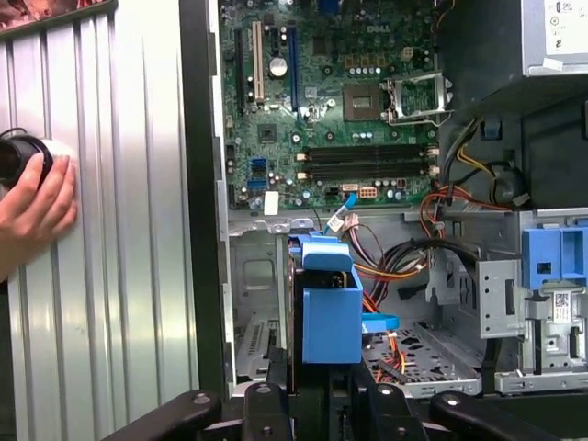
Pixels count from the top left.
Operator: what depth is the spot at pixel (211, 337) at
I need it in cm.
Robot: 26.2 cm
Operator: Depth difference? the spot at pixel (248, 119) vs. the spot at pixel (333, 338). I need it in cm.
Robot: 28.9 cm
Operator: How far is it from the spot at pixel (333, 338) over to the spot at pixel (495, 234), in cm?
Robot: 24.9 cm
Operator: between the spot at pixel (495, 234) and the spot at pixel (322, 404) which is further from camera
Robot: The spot at pixel (495, 234)
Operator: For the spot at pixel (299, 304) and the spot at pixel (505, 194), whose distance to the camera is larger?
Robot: The spot at pixel (505, 194)
